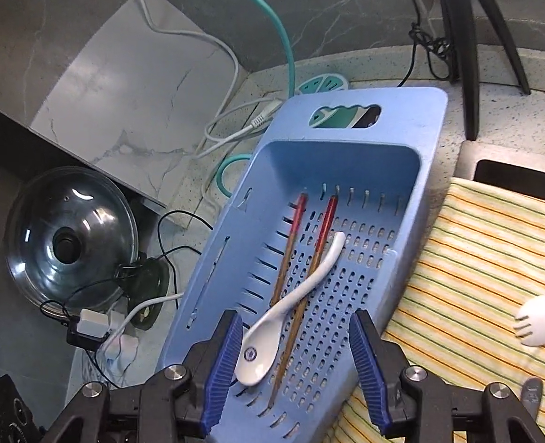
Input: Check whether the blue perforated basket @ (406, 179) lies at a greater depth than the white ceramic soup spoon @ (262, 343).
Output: nope
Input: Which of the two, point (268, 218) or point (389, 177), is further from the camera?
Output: point (268, 218)
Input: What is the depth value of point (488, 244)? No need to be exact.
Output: 16cm
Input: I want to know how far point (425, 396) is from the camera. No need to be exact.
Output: 6cm
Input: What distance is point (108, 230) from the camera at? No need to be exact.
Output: 52cm
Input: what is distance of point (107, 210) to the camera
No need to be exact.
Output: 53cm
